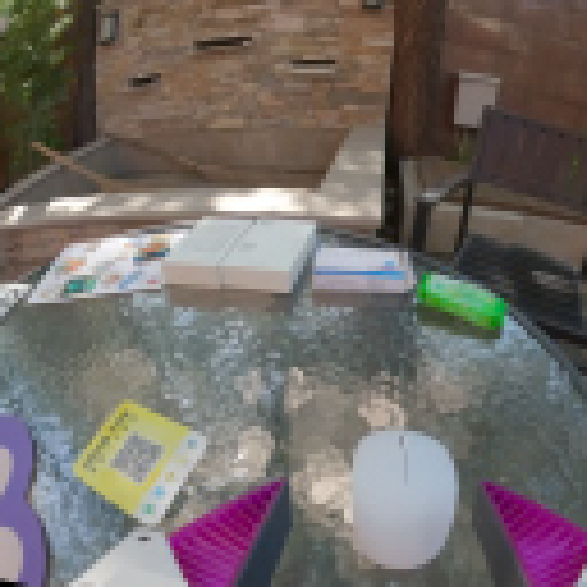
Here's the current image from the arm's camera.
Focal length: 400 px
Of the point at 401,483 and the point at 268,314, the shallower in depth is the point at 401,483.
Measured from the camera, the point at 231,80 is 2818mm away.
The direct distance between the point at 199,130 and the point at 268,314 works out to 3126mm.
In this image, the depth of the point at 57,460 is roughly 253mm.
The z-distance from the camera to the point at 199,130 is 3085mm.
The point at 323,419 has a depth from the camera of 282mm.
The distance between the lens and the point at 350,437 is 267mm.
